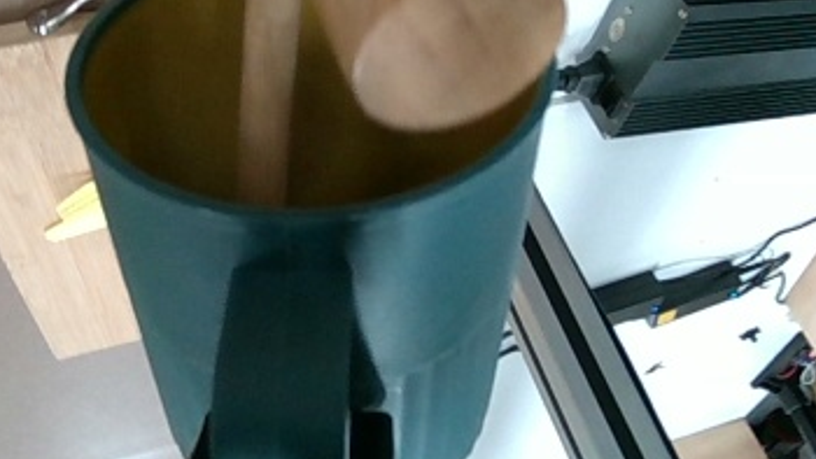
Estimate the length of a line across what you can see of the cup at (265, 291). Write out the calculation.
Actual size ≈ 6.6 cm
Edges: (119, 262), (499, 339)
Size in pixels = √((499 − 119)² + (339 − 262)²) = 388 px
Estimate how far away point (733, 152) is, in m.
0.81
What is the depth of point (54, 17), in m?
0.43
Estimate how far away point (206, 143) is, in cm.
19.1
